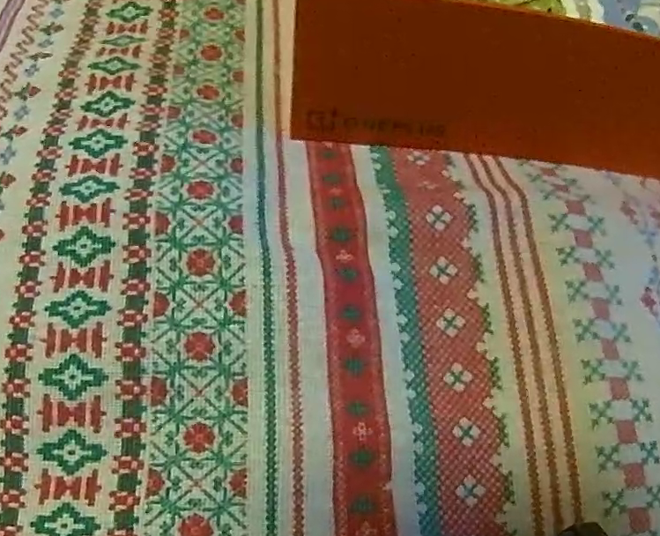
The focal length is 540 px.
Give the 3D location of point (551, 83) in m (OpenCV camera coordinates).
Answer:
(0.063, -0.053, 0.166)

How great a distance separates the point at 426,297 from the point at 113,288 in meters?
0.077

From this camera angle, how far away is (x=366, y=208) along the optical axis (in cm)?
16.9

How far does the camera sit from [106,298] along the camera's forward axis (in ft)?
0.486

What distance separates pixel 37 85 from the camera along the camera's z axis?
18.9 centimetres

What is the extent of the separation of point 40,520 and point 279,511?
5.2 cm

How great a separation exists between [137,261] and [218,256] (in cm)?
2.1

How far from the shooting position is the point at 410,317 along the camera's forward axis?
0.499 feet

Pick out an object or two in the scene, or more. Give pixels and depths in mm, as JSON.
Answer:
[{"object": "red box", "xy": [523, 93], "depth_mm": 170}, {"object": "patterned bedspread", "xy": [100, 357], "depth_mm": 140}]

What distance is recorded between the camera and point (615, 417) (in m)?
0.140

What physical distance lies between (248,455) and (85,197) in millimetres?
85

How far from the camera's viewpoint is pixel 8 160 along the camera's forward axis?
0.170 m

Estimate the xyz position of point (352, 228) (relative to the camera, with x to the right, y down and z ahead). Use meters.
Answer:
(0.006, -0.010, 0.165)

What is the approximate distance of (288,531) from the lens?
0.122 m

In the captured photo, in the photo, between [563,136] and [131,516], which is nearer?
[131,516]

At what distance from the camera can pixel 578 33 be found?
0.152 metres

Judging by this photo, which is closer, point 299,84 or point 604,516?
point 604,516

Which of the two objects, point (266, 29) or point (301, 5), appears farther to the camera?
point (266, 29)
